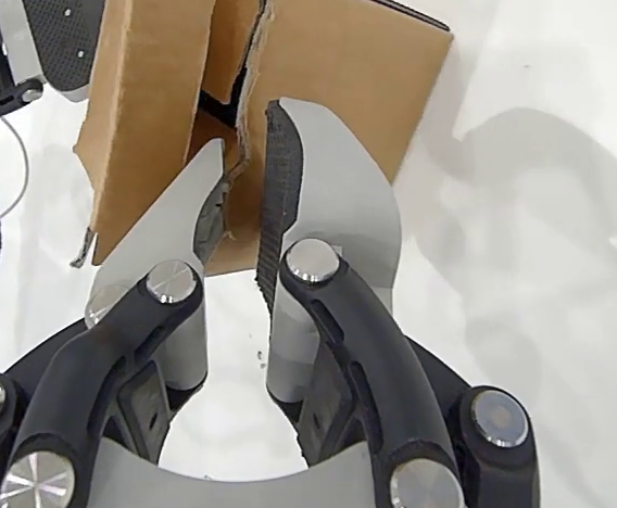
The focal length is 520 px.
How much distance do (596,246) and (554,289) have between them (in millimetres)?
17

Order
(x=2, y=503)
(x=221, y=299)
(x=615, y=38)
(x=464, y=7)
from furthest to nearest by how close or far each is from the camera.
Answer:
(x=221, y=299)
(x=464, y=7)
(x=615, y=38)
(x=2, y=503)

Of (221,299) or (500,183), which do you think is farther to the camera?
(221,299)

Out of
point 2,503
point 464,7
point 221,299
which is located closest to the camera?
point 2,503

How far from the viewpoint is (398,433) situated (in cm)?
7.0

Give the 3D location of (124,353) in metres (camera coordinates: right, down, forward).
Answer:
(-0.027, 0.014, 0.076)

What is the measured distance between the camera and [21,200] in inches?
15.88

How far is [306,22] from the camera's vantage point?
116mm

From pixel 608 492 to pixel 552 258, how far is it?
6.0cm

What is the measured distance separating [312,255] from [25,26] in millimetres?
162

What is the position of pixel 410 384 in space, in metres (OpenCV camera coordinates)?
(0.012, 0.017, 0.075)

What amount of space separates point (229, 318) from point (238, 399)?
0.035 metres

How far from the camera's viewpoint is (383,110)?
154mm

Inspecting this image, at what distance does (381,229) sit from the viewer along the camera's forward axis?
9.9cm

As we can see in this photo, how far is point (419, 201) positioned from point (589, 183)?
0.167 ft

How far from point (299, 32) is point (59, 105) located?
298 millimetres

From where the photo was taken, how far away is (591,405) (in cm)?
15.1

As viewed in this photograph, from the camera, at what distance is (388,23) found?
13.3cm

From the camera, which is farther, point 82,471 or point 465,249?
point 465,249

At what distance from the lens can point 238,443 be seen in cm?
25.1

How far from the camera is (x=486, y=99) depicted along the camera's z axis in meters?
0.155

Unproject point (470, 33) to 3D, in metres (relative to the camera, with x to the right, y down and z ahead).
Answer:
(0.049, -0.067, 0.154)

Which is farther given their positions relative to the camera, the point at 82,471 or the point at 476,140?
the point at 476,140
